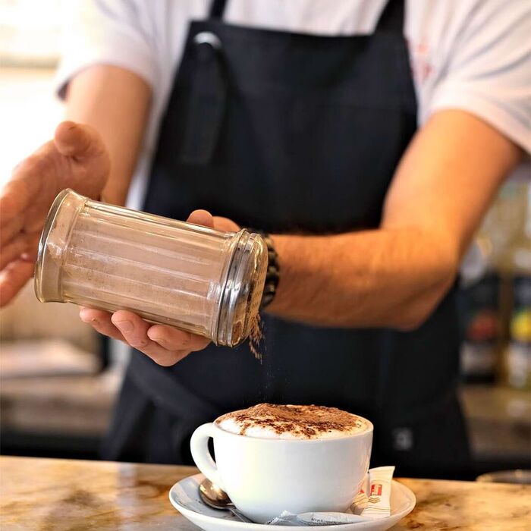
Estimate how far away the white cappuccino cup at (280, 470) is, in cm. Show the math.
Edges: (193, 461), (372, 432)
Real size across the view ≈ 15.3 cm
Size in pixels = √((372 - 193)² + (461 - 432)²) = 181 px
Focal length ≈ 850 px
Depth = focal length × real size / size in pixels = 850 × 15.3 / 181 = 71.9 cm
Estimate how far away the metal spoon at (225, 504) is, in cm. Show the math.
Edges: (200, 482), (251, 522)
Real size across the view ≈ 6.0 cm
Size in pixels = √((251 - 200)² + (522 - 482)²) = 65 px
Depth = focal length × real size / size in pixels = 850 × 6.0 / 65 = 78.5 cm
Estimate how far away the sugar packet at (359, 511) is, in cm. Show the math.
Edges: (269, 523), (390, 500)
Real size across the view ≈ 10.8 cm
Size in pixels = √((390 - 269)² + (523 - 500)²) = 123 px
Depth = focal length × real size / size in pixels = 850 × 10.8 / 123 = 74.6 cm
